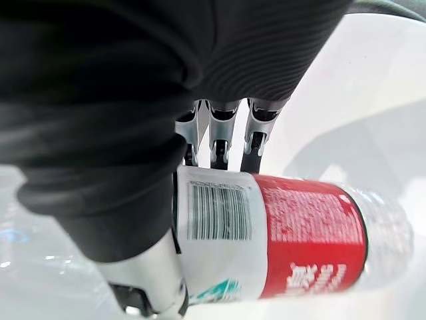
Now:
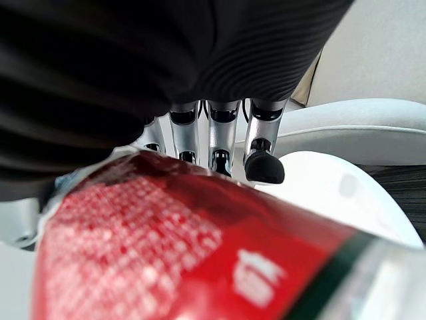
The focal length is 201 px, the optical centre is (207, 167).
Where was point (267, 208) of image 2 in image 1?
on the gripper
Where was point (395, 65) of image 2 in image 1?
out of view
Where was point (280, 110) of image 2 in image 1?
on the gripper
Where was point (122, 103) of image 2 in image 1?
on the gripper
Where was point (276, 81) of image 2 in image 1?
on the gripper
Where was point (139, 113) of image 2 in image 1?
on the gripper
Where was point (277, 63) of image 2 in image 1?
on the gripper
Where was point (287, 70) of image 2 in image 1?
on the gripper
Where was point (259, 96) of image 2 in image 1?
on the gripper
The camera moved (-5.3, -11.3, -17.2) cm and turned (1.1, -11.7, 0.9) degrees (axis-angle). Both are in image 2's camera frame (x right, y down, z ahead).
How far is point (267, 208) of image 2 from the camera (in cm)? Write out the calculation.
Same point in image 1: it moves with the camera, so can't triangulate
Depth by eye ≈ 6.9 cm
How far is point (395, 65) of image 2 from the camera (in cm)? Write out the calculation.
Same point in image 1: out of view, so can't triangulate
Depth by eye ≈ 36.8 cm
